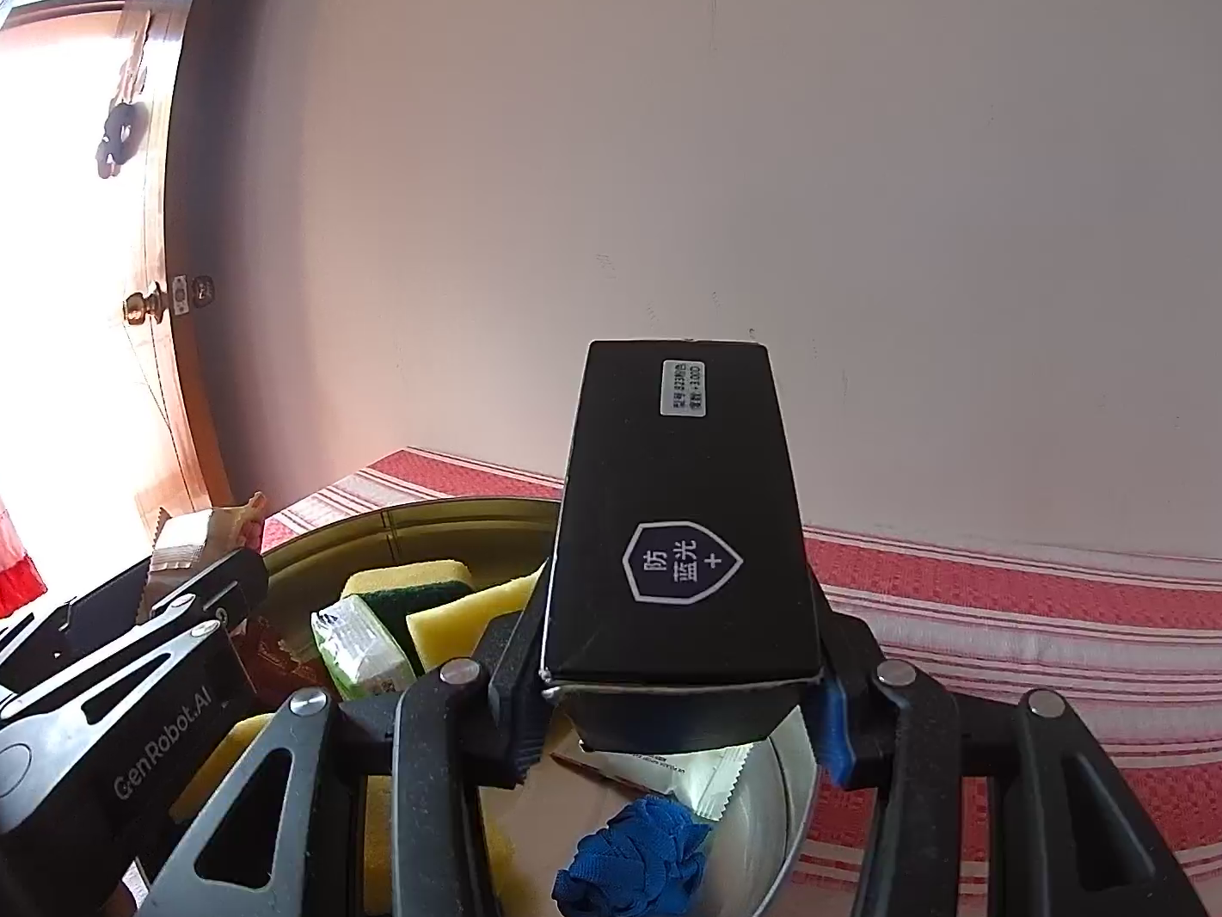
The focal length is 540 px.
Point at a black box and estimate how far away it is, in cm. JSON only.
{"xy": [678, 634], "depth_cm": 8.5}
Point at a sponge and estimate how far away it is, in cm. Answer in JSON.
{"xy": [450, 630], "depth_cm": 17.3}
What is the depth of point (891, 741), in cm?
6.7
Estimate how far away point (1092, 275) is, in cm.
25.6
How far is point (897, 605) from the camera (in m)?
0.282
